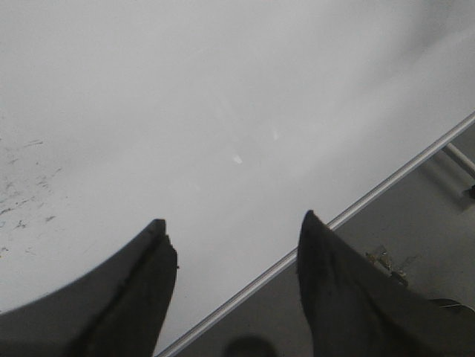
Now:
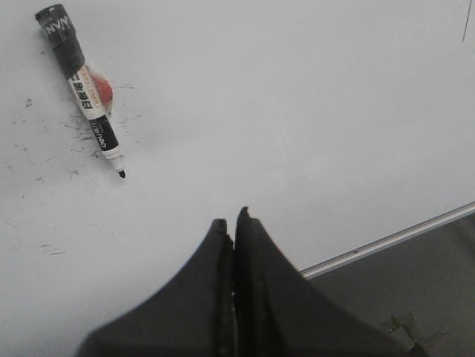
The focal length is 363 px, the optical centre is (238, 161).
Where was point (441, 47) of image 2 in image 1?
[367, 13]
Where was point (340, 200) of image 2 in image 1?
[299, 187]
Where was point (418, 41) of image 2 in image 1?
[343, 12]
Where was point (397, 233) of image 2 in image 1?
[359, 200]
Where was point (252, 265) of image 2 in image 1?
on the gripper
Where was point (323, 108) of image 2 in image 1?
[262, 104]
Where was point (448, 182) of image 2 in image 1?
[397, 140]
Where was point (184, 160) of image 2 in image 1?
[127, 198]
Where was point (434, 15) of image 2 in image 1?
out of view
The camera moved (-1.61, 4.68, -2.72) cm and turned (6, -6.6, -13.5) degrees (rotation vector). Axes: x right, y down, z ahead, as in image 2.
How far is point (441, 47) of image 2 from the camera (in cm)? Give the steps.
In image 1: (367, 13)
Lens distortion: small
With the camera's turn undone = (367, 13) rotated by (-6, 6.6, 13.5) degrees = (439, 88)
Parallax in y = 88 - 47 = 41 px
Pixels from centre = 88 - 161 = -73 px
Depth = (focal length * move down - pixels from centre * move ahead) / parallax = (363 * 4.68 - (-73) * (-2.72)) / 41 = (1698.84 - 198.56) / 41 = 1500.28 / 41 = 36.6 cm
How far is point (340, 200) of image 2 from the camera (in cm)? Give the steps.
In image 1: (299, 187)
Lens distortion: small
With the camera's turn undone = (299, 187) rotated by (-6, 6.6, 13.5) degrees = (331, 246)
Parallax in y = 246 - 200 = 46 px
Pixels from centre = 246 - 161 = 85 px
Depth = (focal length * move down - pixels from centre * move ahead) / parallax = (363 * 4.68 - 85 * (-2.72)) / 46 = (1698.84 - (-231.2)) / 46 = 1930.04 / 46 = 42.0 cm
